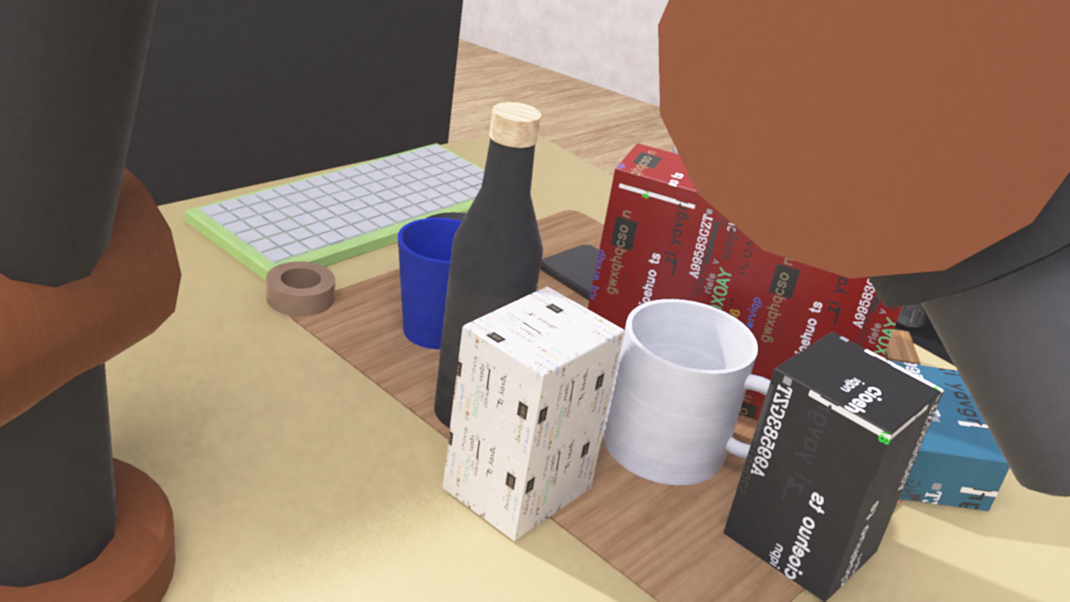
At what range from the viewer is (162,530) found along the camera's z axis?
0.593 m

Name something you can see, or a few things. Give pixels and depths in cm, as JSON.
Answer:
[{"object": "box", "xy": [530, 409], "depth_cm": 62.2}, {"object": "keyboard", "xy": [338, 209], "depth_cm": 98.3}]

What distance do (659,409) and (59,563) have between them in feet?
1.211

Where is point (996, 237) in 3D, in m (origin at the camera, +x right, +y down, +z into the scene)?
(0.115, -0.016, 0.269)

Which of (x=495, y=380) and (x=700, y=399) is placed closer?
(x=495, y=380)

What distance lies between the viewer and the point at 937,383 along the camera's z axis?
814mm

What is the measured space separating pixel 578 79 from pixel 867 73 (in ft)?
12.016

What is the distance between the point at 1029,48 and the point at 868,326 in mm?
523

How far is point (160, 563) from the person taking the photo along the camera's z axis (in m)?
0.578

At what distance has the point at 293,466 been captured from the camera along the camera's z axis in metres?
0.705

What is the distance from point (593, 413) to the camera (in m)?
0.676

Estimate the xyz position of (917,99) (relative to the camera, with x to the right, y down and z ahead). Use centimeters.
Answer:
(9.4, -4.9, 26.3)

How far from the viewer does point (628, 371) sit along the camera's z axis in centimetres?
72.3

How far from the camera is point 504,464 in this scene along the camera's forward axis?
0.653 m

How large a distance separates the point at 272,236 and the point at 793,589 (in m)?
0.522

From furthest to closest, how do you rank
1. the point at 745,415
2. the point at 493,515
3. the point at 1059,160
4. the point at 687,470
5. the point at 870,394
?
1. the point at 745,415
2. the point at 687,470
3. the point at 493,515
4. the point at 870,394
5. the point at 1059,160

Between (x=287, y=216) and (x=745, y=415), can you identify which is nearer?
(x=745, y=415)

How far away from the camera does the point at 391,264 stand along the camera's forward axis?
3.101 ft
